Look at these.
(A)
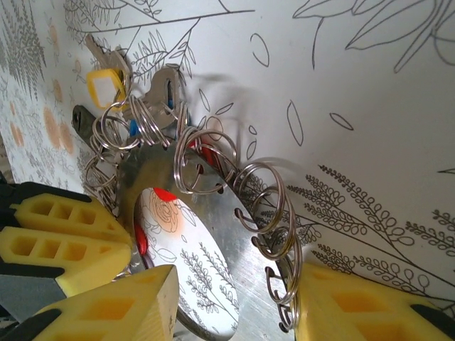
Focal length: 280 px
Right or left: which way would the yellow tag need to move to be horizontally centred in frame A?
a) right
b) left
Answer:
a
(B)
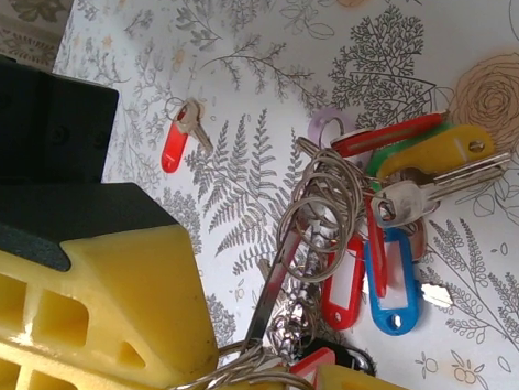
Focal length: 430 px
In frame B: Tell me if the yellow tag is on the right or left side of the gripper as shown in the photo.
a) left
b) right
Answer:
b
